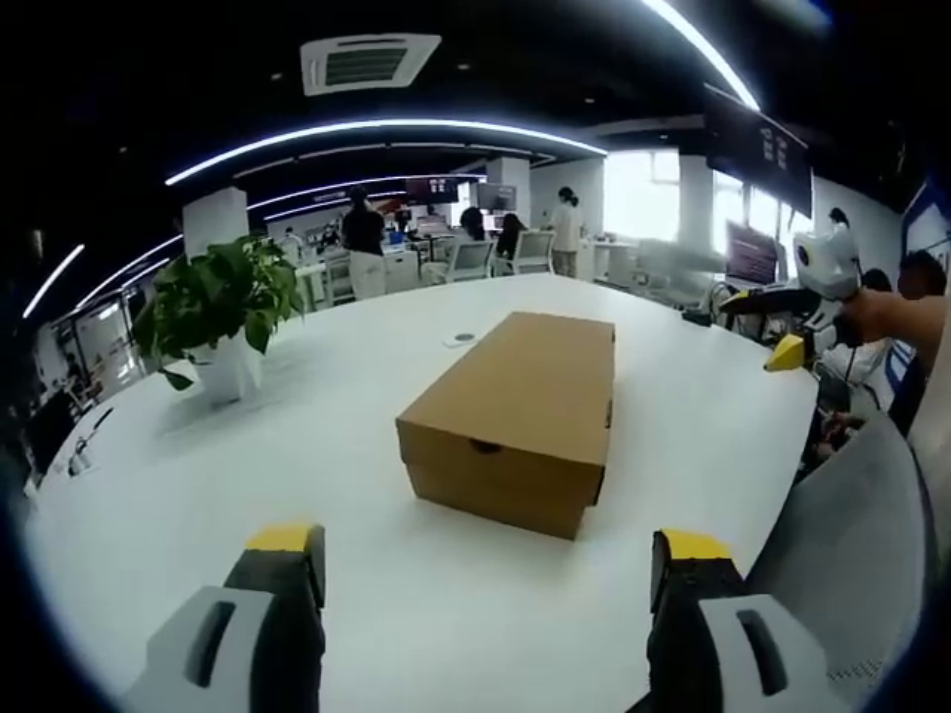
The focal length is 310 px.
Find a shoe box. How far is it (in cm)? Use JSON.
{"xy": [513, 421], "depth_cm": 22.6}
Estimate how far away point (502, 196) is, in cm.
333.9
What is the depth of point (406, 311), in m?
0.838
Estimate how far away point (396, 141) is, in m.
3.675
